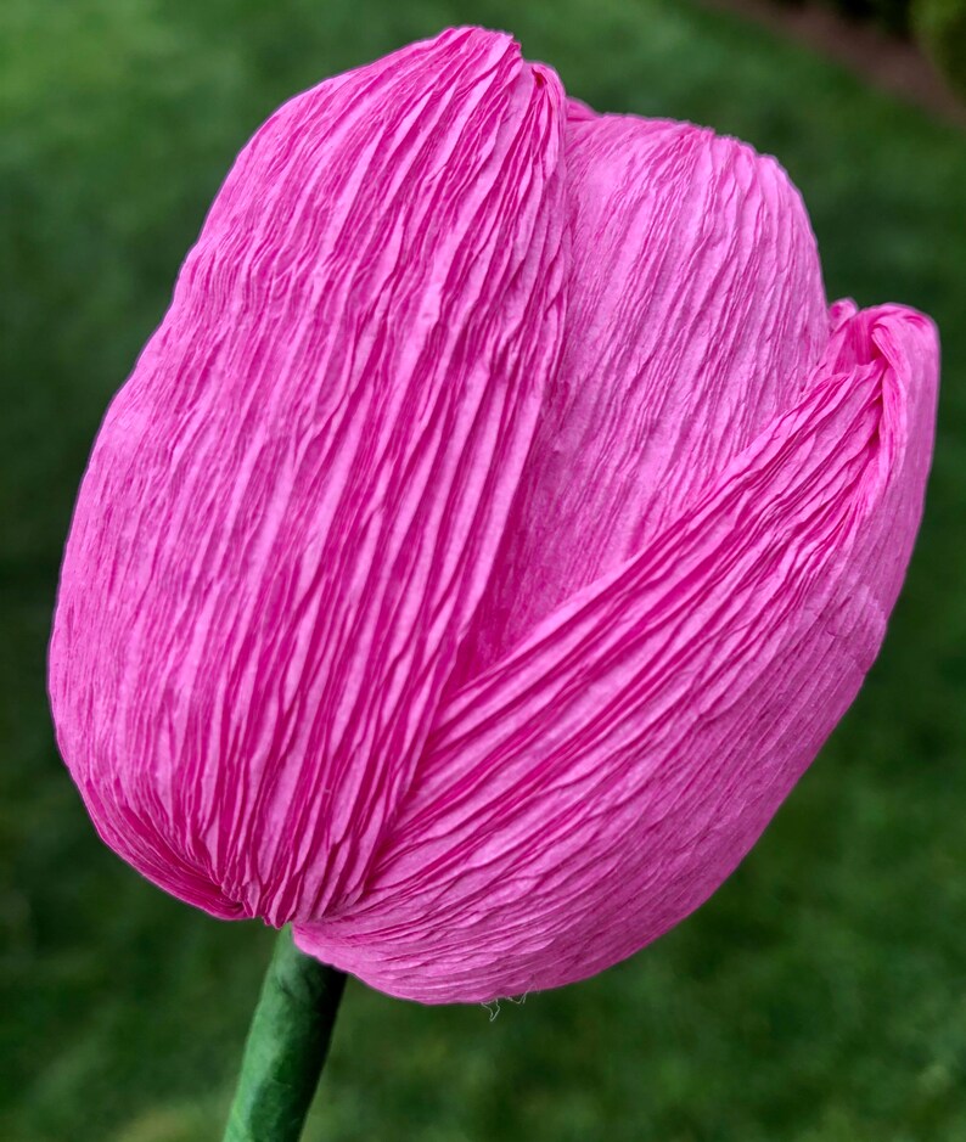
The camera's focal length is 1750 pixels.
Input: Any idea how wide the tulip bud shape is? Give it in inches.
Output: The width across the tulip bud shape works out to 2.3 inches.
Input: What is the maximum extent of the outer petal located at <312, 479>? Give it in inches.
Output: End to end, the outer petal located at <312, 479> spans about 2.6 inches.
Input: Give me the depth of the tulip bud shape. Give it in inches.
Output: As far as I can tell, the tulip bud shape is 5.0 inches from the camera.
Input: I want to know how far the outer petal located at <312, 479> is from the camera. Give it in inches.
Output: The scene depth at the outer petal located at <312, 479> is 5.0 inches.
